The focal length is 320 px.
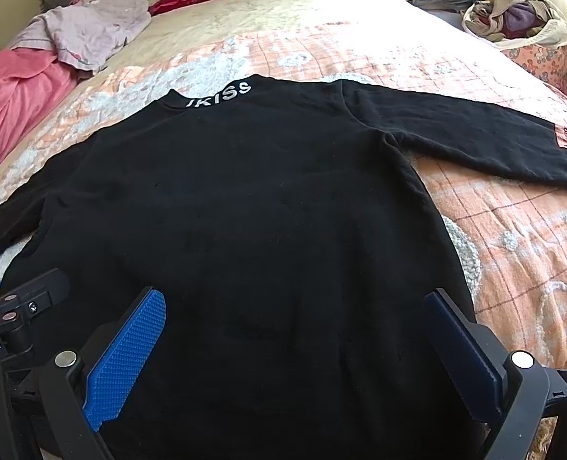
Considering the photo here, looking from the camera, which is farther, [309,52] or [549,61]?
[549,61]

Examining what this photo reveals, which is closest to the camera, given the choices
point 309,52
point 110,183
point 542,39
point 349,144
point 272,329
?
point 272,329

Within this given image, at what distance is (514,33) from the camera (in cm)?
92.2

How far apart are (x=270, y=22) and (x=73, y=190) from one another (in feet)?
2.179

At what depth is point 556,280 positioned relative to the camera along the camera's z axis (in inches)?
7.12

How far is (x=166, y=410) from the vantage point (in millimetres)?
177

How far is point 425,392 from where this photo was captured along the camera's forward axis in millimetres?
165

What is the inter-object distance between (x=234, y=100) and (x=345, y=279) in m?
0.295

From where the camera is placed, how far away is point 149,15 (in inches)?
45.56

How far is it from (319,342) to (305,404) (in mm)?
41

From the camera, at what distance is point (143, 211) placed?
28.2cm

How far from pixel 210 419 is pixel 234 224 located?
151 mm

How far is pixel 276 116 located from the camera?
354 millimetres

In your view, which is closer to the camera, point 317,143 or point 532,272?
point 532,272

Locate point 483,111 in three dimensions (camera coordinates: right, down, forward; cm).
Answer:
(23.7, -13.6, 30.3)

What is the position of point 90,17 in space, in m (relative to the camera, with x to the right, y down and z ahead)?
(-0.725, -0.755, 0.814)

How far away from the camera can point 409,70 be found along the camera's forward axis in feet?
1.352

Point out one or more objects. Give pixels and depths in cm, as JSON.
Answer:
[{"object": "orange-and-white checked blanket", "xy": [546, 237], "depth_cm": 20.2}]
